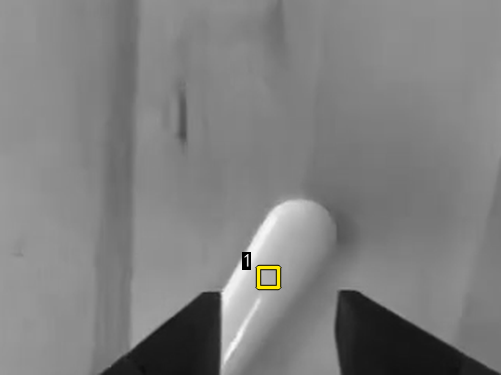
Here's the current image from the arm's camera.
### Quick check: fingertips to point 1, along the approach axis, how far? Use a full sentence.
Ignoring sideways offset, point 1 is ahead of the fingertips along the gripper's axis by 1.2 centimeters.

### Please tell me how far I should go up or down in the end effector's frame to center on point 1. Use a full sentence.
Looking through the wrist camera, the vertical separation between the gripper's forward line and point 1 is 0.3 centimeters up.

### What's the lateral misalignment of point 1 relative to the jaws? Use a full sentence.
The lateral offset of point 1 from the gripper fingertips is 0.3 centimeters to the left.

